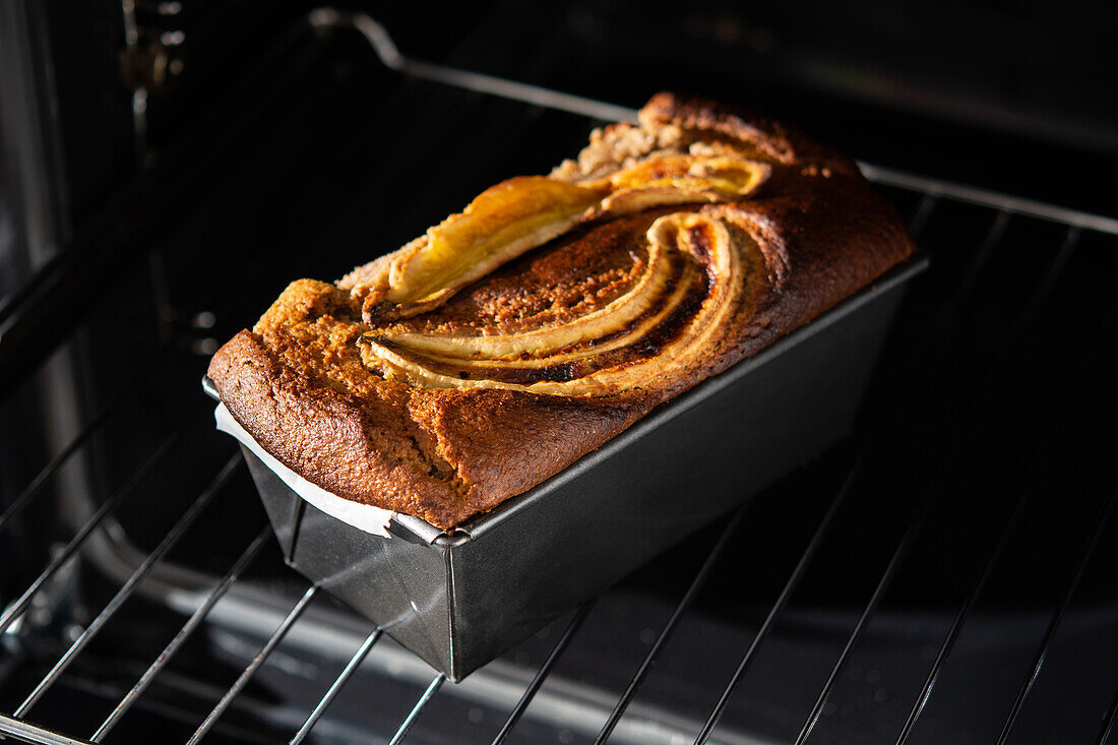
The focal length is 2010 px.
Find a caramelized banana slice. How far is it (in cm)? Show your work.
Position in the image: (541, 223)
Endpoints: (367, 297), (759, 163)
Size in pixels = √((759 - 367)² + (297 - 163)²) = 414 px
Real size ≈ 15.8 cm
Depth = focal length × real size / size in pixels = 2010 × 15.8 / 414 = 76.7 cm
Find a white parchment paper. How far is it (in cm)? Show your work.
Position in the image: (305, 487)
Endpoints: (213, 418), (390, 536)
Size in pixels = √((390 - 213)² + (536 - 418)²) = 213 px
Real size ≈ 7.0 cm
Depth = focal length × real size / size in pixels = 2010 × 7.0 / 213 = 66.1 cm
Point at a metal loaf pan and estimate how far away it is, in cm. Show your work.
Position in the image: (596, 499)
Endpoints: (350, 605), (920, 269)
Size in pixels = √((920 - 350)² + (605 - 269)²) = 662 px
Real size ≈ 23.8 cm
Depth = focal length × real size / size in pixels = 2010 × 23.8 / 662 = 72.3 cm
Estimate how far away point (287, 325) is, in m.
0.718
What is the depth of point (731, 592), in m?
0.813
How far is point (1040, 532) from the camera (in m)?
0.829
